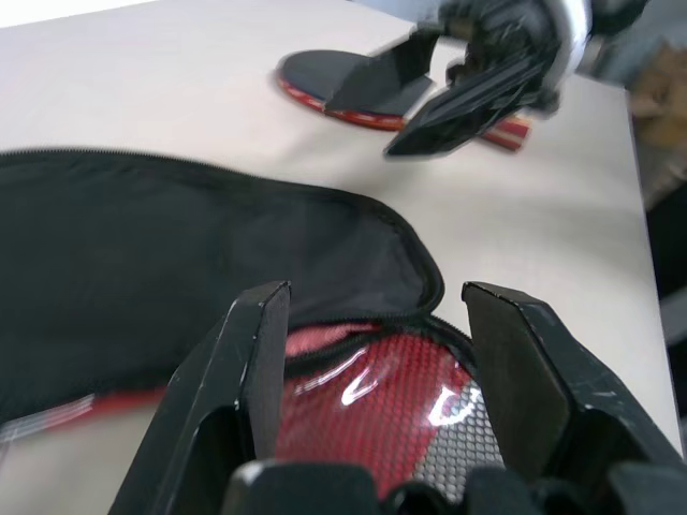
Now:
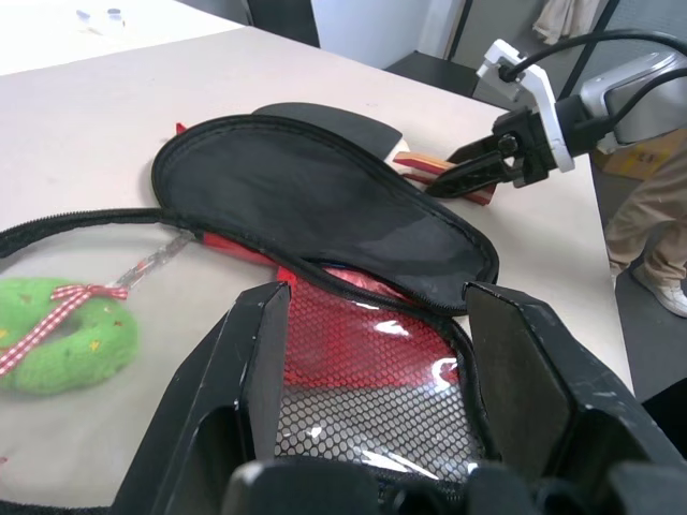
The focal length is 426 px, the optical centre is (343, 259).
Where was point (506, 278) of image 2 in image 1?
[529, 239]
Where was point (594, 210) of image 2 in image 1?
[630, 173]
